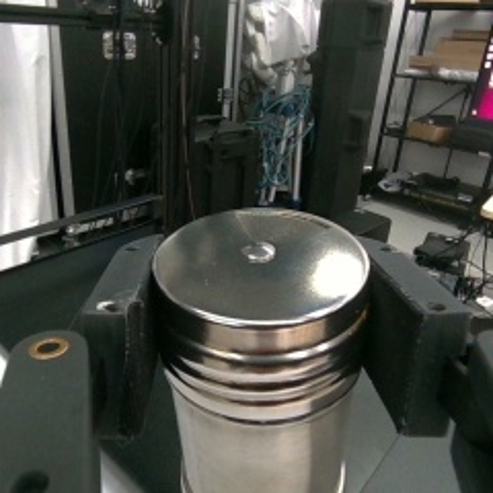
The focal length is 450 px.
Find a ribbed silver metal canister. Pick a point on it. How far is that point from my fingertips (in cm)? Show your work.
Where the fingertips would meet: at (248, 271), depth ≈ 11.2 cm
Ribbed silver metal canister: at (259, 270), depth ≈ 8.2 cm
Ahead = object depth − fingertip depth = 8.2 − 11.2 = -3.0 cm
Right of the fingertips ≈ 0.0 cm
Down from the fingertips ≈ -0.2 cm
Distance = √(ahead² + right² + down²) = √((-3.0)² + 0.0² + (-0.2)²) = 3.0 cm
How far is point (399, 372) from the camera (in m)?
0.08
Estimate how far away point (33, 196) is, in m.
1.82
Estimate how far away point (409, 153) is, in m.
3.07
